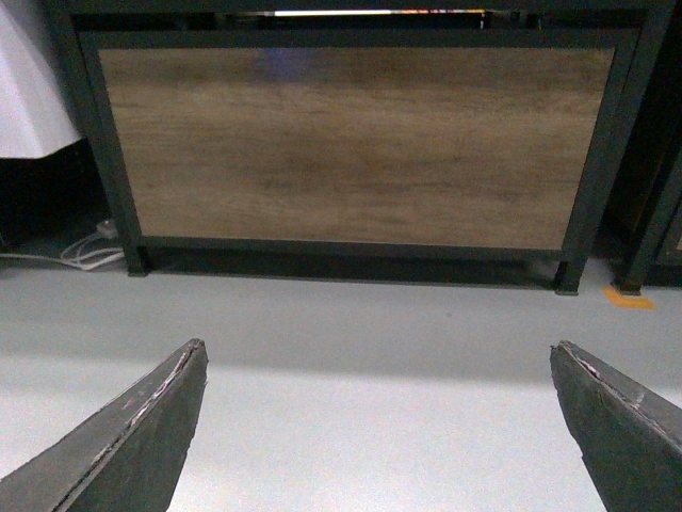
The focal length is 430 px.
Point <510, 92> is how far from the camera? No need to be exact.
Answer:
around 80 cm
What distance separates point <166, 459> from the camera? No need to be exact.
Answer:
around 8 cm
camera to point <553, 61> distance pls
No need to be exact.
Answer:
around 77 cm
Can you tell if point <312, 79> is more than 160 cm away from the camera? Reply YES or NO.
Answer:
NO
